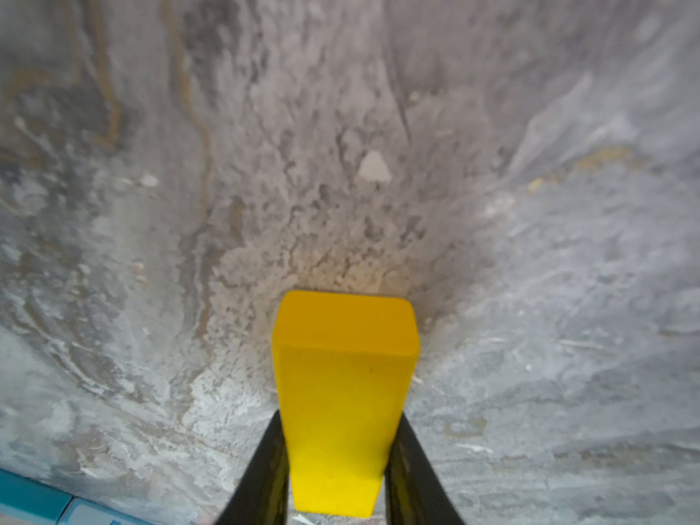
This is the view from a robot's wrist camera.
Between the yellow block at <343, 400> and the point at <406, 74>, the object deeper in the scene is the yellow block at <343, 400>.
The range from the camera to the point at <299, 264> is 3 inches.
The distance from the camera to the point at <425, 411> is 4 inches.
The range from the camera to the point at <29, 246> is 3 inches.
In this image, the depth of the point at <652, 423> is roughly 3 inches.
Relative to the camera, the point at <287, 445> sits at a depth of 3 inches.
